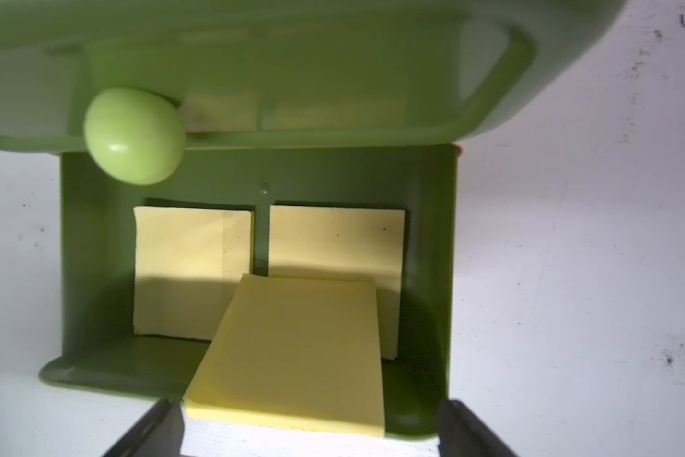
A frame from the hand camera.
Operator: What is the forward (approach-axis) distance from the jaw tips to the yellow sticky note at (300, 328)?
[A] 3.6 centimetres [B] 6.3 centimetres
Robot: B
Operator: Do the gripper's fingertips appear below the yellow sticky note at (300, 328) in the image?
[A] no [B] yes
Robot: B
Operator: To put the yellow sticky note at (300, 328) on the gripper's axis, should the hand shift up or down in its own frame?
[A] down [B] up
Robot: A
